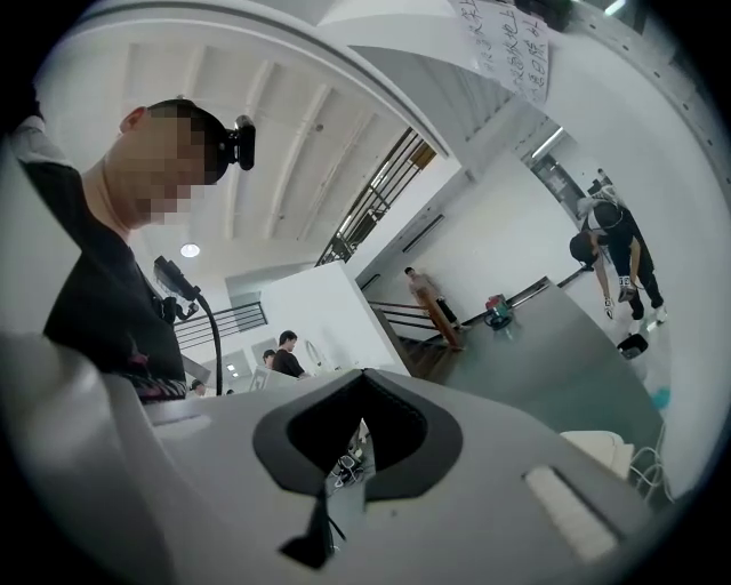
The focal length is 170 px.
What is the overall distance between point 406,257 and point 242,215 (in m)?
5.251

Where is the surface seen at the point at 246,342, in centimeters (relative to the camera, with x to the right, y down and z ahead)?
(-345.1, 156.2, 435.2)

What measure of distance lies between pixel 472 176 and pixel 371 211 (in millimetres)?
2202

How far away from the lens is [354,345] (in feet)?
7.097

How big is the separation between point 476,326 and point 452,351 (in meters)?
0.921

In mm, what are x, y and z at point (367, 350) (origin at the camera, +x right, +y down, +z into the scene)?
(28, 746, 2026)

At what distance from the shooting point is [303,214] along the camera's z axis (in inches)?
234.34

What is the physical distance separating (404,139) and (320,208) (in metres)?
4.052

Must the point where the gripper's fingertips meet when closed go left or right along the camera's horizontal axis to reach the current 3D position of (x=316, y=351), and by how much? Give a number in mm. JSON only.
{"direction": "left", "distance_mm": 833}

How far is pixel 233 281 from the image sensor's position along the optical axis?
193.67 inches

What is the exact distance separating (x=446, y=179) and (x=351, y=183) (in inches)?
171.55

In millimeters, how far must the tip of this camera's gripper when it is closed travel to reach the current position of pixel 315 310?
2692

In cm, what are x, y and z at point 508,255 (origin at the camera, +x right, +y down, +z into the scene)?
(278.4, -64.2, 275.9)

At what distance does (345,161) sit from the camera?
477.3cm

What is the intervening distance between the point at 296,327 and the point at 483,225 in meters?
4.273

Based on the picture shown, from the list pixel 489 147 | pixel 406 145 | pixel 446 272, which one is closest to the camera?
pixel 489 147

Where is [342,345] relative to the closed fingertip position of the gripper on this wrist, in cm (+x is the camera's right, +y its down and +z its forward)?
(-31.1, 74.4, 223.2)

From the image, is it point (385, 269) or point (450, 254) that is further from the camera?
point (385, 269)

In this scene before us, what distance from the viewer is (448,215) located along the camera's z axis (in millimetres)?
3346

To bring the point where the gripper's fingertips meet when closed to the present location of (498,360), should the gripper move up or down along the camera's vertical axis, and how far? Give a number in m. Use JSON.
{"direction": "down", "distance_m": 0.818}

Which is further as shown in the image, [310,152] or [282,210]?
[282,210]

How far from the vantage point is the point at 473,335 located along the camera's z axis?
2.862m

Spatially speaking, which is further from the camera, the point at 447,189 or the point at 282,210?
the point at 282,210

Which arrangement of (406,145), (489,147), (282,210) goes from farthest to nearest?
(282,210) → (406,145) → (489,147)

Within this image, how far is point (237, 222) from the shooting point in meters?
4.740

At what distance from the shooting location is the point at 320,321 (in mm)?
2623

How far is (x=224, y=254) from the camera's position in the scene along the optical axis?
192.13 inches
